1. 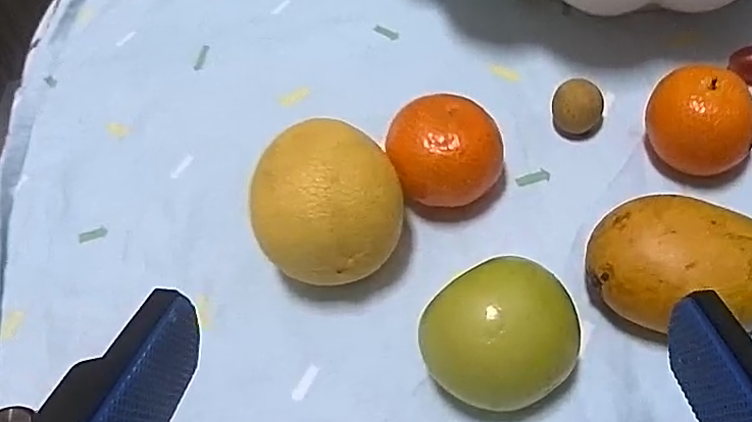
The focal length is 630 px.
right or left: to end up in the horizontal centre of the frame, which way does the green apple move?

left

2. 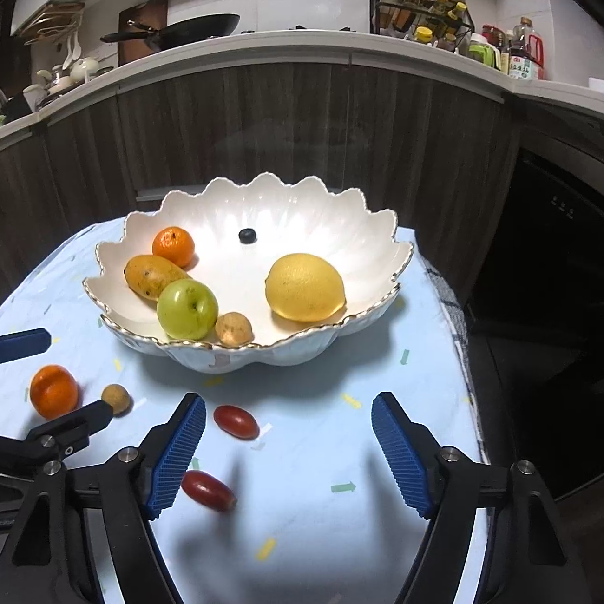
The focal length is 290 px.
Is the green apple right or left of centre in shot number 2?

left

